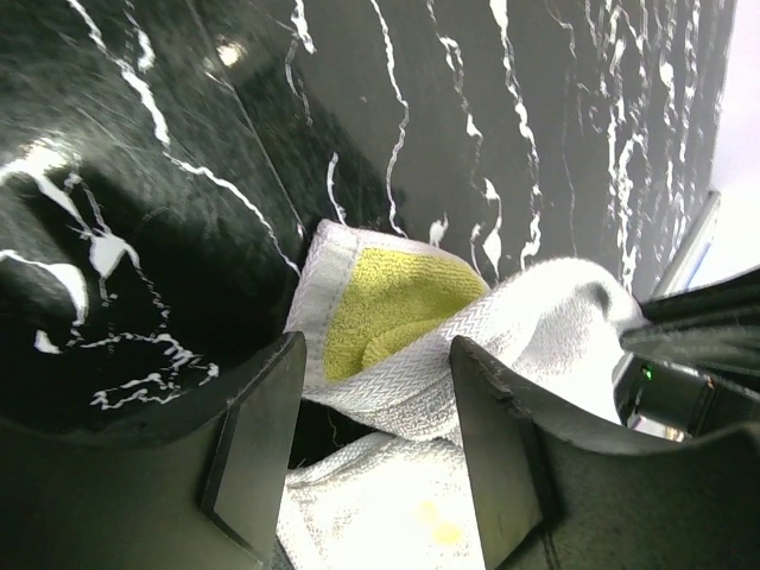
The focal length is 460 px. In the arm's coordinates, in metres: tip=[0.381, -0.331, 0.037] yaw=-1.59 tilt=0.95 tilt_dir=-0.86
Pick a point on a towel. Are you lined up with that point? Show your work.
Towel: at (384, 302)
Spot straight below the gripper: (375, 349)
Error right in the picture ≈ 0.020 m
Error up in the picture ≈ 0.007 m
Picture right, in the arm's axes = (cos(yaw), sin(yaw)) = (cos(-1.59), sin(-1.59)) = (-0.019, -1.000)
Picture up, in the arm's axes = (-sin(yaw), cos(yaw)) = (1.000, -0.019)
Move = error right · picture right + error up · picture up = 0.020 · (-0.019, -1.000) + 0.007 · (1.000, -0.019) = (0.007, -0.020) m
New position = tip + move = (0.381, -0.331) + (0.007, -0.020) = (0.388, -0.351) m
Distance to move = √(0.007² + (-0.020)²) = 0.021 m
Lined up (within 0.02 m)? 0.021 ≥ 0.02, so no
